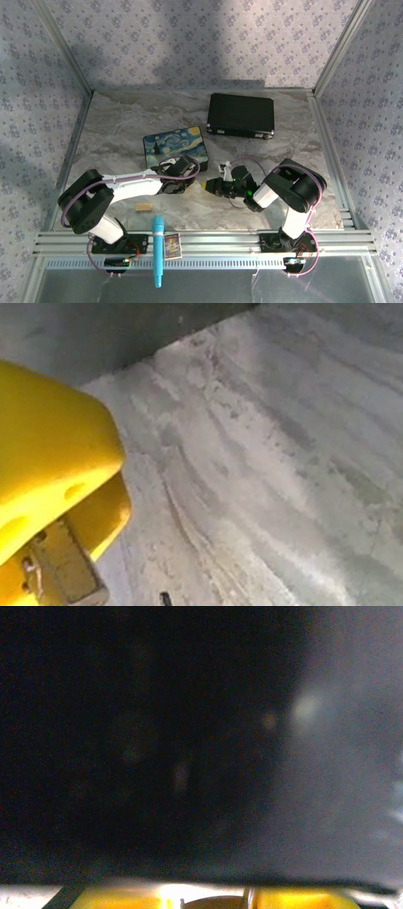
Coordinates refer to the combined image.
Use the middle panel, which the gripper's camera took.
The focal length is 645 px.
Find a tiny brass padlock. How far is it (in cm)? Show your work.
Location: (65, 580)
Edges: (31, 593), (90, 559)
Apparent span = sqrt((90 - 31)^2 + (593 - 559)^2) = 68 px
Real span: about 1.3 cm
Distance = focal length * real span / apparent span = 645 * 1.3 / 68 = 12.3 cm
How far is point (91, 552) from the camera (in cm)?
14.5
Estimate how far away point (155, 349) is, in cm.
16.9
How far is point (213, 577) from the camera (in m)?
0.14
